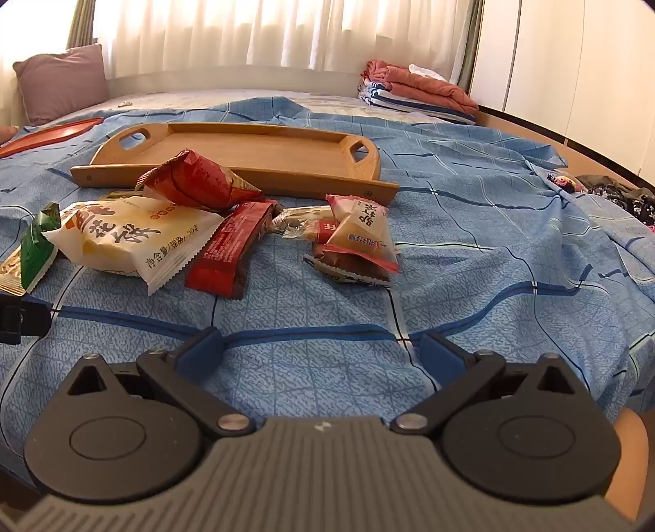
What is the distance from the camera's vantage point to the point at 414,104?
123.8cm

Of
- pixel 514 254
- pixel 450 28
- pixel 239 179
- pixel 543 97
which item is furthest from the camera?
pixel 450 28

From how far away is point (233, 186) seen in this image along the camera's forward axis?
21.7 centimetres

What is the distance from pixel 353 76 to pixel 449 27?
707 mm

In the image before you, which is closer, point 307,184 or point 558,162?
point 307,184

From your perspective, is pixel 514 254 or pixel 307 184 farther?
pixel 307 184

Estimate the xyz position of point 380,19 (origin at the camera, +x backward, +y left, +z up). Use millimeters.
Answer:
(-1312, -318, 1370)

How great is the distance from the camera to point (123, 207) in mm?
181

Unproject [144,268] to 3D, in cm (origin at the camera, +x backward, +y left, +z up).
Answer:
(-13.6, 9.1, -0.4)

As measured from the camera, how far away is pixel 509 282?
0.546 ft

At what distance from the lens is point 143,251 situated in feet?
0.461

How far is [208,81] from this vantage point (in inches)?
55.35

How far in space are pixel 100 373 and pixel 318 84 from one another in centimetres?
176.7

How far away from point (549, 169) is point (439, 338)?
2.729 ft

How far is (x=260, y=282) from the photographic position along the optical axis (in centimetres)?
17.5

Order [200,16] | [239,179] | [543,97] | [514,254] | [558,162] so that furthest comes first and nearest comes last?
[200,16], [543,97], [558,162], [239,179], [514,254]

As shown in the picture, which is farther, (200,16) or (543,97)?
(200,16)

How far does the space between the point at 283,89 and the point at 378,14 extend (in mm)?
723

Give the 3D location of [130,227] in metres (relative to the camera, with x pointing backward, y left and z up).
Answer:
(-0.160, 0.118, 0.020)

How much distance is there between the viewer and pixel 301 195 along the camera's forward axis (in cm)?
29.4

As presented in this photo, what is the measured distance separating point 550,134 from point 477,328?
120.3 cm

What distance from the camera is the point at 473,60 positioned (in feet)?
4.380

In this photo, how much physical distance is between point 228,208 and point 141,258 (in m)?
0.094
